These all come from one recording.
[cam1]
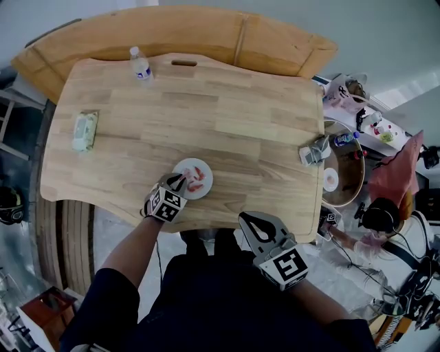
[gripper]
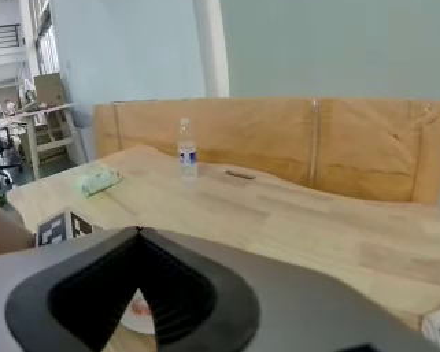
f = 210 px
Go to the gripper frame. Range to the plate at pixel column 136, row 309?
Around 33.6cm.
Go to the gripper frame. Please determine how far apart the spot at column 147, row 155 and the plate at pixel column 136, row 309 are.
Around 81.5cm.
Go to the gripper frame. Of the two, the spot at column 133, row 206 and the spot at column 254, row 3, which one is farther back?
The spot at column 254, row 3.
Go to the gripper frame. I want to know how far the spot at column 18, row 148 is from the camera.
Around 194.4cm.
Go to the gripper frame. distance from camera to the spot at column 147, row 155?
Around 103.3cm.
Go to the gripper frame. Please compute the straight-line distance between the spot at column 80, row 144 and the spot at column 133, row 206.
Around 140.4cm.
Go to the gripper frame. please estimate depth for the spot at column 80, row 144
Around 157.2cm.
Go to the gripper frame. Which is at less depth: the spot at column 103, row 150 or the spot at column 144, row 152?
The spot at column 144, row 152.
